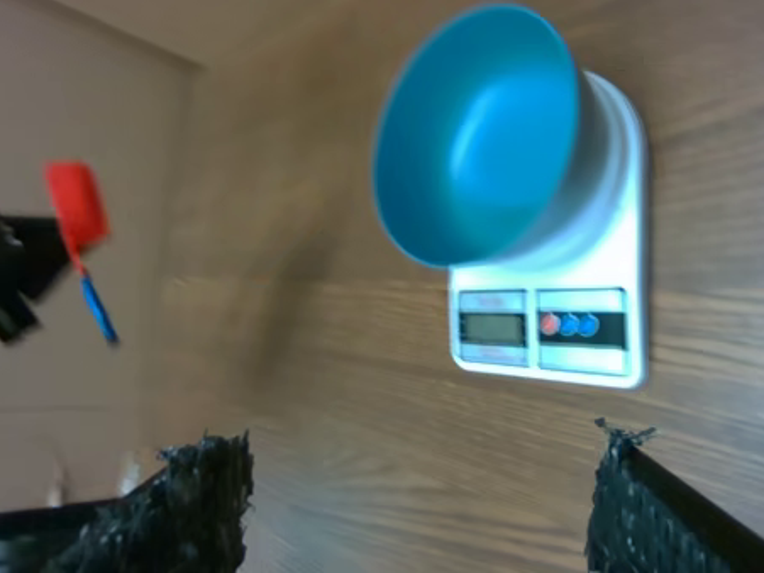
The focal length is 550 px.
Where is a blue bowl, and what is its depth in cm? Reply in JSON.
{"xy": [478, 121], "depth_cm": 41.3}
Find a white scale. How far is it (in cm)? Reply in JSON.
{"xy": [551, 302], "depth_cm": 37.6}
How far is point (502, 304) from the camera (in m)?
0.405
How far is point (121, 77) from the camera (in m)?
0.894
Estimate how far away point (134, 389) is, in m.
0.952
